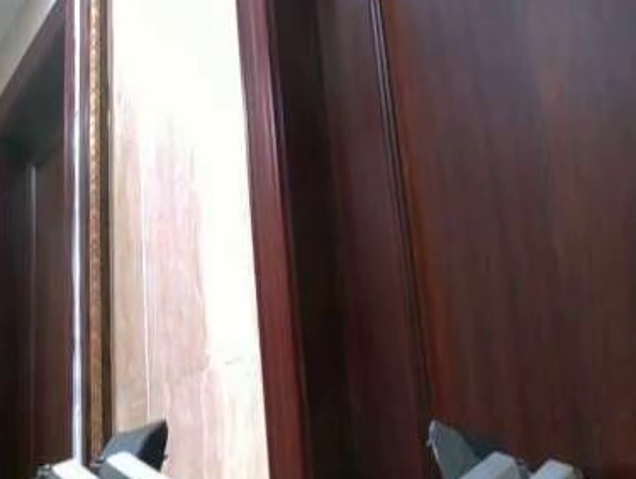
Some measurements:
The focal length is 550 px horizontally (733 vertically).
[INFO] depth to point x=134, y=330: 99 cm
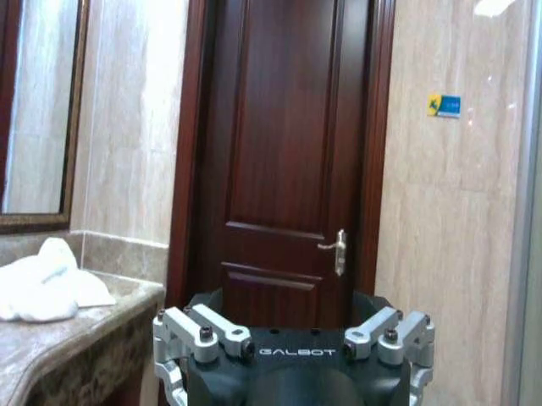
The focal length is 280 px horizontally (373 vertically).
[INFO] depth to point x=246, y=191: 108 cm
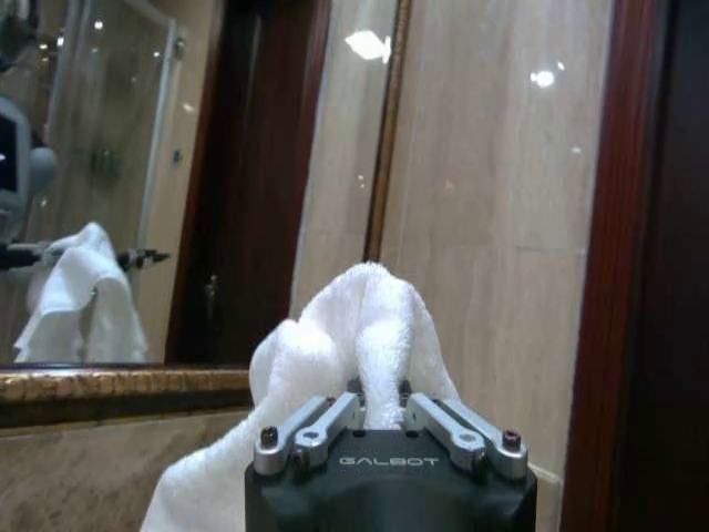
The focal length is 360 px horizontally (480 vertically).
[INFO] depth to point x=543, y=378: 58 cm
